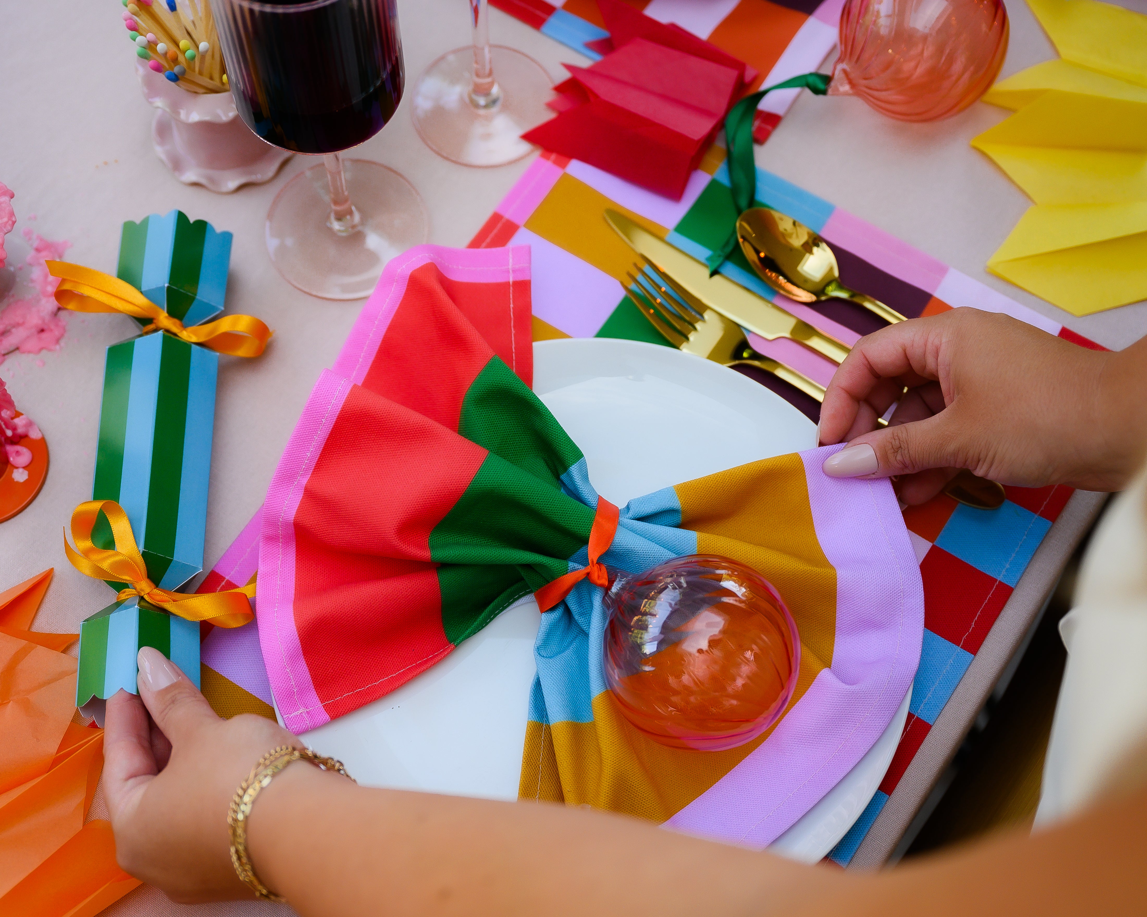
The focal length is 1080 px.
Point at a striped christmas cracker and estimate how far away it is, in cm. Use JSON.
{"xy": [158, 449], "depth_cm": 44.3}
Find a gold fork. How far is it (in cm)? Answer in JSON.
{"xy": [735, 351], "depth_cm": 47.5}
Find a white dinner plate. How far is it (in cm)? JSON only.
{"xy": [626, 462], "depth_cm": 45.0}
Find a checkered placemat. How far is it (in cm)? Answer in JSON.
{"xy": [872, 267], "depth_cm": 50.1}
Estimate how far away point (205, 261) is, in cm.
47.7
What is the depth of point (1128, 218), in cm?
49.6
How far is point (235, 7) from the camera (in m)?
0.37
